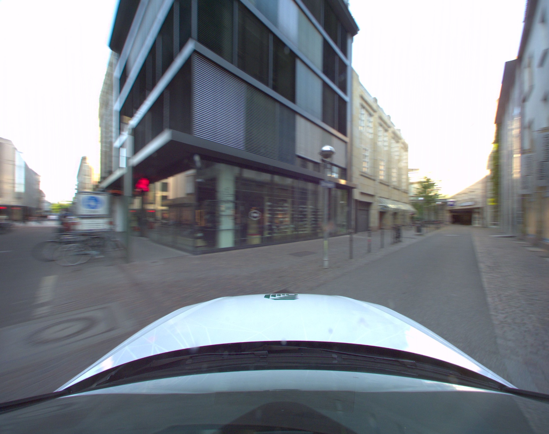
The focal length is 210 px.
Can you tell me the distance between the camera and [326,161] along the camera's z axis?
6447mm

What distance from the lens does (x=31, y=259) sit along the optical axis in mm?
7426

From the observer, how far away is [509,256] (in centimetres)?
756

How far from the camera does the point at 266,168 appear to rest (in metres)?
10.3

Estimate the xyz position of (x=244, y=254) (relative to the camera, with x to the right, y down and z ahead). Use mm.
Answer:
(-1310, 1472, 7889)

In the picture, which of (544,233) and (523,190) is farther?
(523,190)

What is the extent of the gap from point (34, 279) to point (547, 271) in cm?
1305

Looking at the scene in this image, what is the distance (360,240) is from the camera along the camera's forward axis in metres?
12.7

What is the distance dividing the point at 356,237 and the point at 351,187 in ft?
15.1

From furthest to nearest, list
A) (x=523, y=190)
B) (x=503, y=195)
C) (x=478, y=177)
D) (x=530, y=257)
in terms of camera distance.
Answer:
1. (x=478, y=177)
2. (x=503, y=195)
3. (x=523, y=190)
4. (x=530, y=257)

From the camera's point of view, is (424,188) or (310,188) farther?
(424,188)

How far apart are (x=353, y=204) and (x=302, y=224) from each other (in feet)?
22.4

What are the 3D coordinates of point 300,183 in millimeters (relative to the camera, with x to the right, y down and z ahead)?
(1385, -1981, 12937)

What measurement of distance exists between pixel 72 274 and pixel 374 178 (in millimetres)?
23028

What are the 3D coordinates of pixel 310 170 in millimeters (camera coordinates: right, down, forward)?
(2228, -3125, 14330)

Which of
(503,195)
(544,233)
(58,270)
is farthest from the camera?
(503,195)

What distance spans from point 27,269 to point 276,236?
1011 centimetres

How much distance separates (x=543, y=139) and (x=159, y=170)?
1727cm

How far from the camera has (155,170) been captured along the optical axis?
35.4 feet

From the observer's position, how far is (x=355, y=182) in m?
18.1

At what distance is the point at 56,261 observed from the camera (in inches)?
270

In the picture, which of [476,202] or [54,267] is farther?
[476,202]

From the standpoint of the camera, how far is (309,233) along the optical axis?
15540 mm
